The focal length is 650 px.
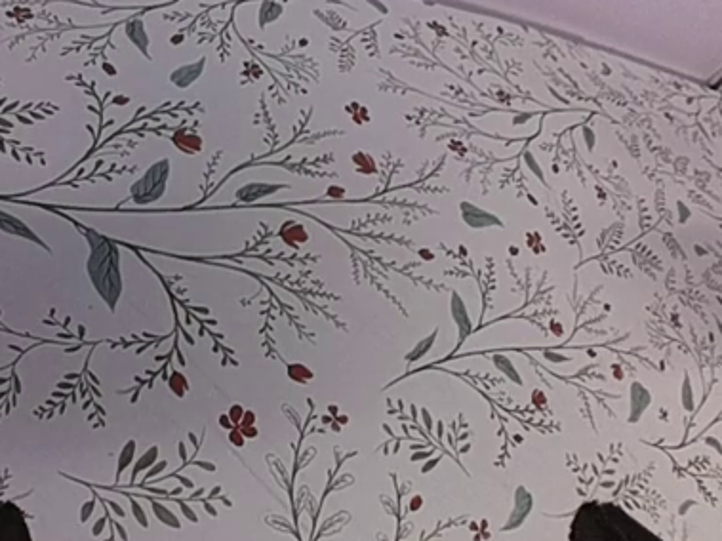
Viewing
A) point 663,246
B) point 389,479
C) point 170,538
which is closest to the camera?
point 170,538

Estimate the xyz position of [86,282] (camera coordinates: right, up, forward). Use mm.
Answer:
(-119, -7, 264)

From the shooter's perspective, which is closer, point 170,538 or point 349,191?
point 170,538

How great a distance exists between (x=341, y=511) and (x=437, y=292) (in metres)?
0.13

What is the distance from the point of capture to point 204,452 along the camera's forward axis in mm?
256

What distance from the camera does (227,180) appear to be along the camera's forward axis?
0.33m

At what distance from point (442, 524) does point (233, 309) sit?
142mm

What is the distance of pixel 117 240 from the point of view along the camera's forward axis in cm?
28.1

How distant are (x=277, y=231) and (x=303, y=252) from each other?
0.056 ft

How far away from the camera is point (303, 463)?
0.27m

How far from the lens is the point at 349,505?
0.27 metres

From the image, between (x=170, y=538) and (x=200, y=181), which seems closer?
(x=170, y=538)

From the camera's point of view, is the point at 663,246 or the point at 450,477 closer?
the point at 450,477

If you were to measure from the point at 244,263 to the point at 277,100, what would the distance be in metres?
0.11

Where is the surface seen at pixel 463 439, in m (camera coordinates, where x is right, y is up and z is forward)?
(0.052, -0.085, 0.318)

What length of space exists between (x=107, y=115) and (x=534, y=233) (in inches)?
10.76

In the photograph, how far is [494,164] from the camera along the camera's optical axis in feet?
1.42

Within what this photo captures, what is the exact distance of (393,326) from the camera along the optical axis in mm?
331

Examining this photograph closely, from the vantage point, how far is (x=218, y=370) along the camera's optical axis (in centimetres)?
27.5

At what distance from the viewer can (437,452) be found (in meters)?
0.31

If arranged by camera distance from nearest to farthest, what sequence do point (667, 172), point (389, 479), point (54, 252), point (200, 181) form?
point (54, 252)
point (389, 479)
point (200, 181)
point (667, 172)

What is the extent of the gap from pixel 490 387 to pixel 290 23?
263mm

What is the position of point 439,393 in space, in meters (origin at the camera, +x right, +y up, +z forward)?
(0.040, -0.062, 0.324)
